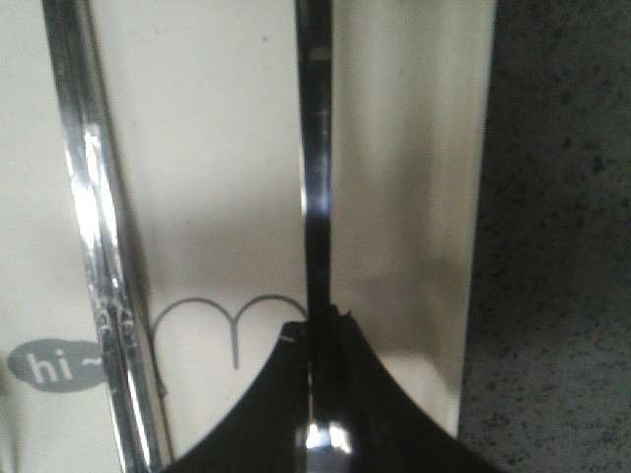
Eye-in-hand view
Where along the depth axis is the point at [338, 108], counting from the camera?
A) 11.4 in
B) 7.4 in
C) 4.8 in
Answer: C
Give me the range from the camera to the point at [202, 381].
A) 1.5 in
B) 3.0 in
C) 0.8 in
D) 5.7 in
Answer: D
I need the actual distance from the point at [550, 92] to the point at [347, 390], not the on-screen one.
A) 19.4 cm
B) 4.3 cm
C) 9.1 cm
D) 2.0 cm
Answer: C
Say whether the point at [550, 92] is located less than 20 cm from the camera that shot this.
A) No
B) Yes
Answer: B
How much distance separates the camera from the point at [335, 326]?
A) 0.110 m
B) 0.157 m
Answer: A
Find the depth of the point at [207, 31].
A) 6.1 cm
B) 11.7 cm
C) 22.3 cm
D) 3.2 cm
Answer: B
